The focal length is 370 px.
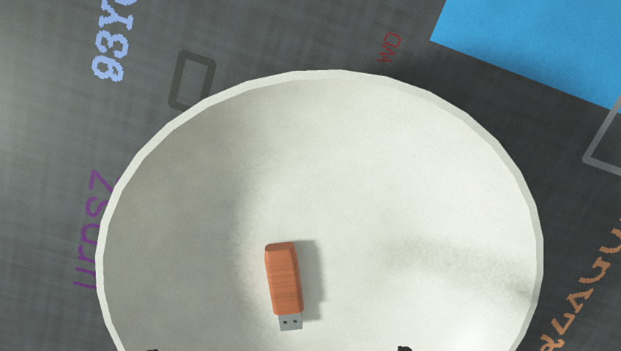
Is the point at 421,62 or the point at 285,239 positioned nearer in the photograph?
the point at 421,62

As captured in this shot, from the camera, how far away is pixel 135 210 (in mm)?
154

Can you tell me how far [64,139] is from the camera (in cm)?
17.4

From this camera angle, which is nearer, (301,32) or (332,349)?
(301,32)

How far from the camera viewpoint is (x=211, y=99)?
132mm

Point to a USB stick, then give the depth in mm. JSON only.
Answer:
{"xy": [285, 284], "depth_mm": 187}

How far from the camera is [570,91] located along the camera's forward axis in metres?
0.173

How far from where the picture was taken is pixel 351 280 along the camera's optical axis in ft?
0.650

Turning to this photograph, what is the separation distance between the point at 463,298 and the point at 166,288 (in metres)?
0.146

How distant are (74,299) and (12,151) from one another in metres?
0.084

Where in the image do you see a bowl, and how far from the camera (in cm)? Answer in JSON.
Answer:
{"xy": [351, 208], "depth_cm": 18.5}

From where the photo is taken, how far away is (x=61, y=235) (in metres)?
0.190

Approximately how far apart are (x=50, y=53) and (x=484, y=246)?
0.695 ft

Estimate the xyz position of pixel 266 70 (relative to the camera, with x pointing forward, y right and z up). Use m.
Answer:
(0.166, -0.020, 0.047)

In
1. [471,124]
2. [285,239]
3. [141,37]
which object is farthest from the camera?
[285,239]

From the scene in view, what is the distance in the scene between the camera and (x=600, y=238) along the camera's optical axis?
19.8 centimetres

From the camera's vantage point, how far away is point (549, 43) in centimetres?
16.6

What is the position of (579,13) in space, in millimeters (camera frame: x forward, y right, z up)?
(162, 116, 70)

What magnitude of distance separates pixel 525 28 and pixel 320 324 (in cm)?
17.7
